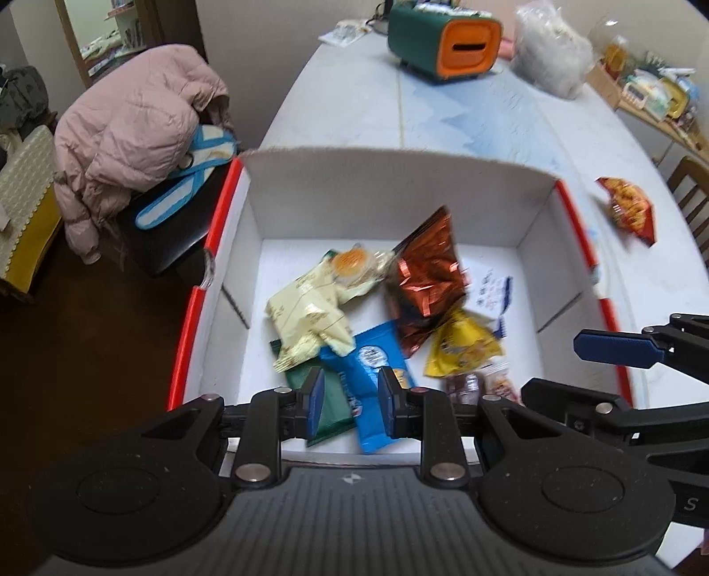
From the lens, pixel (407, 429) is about 9.9 cm away.
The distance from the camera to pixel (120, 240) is 84.7 cm.
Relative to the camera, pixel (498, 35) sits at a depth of 45.3 cm.
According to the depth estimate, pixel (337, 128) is 42.8 cm from the camera.
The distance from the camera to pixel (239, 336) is 25.6 cm.
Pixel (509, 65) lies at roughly 60.0 cm from the camera.
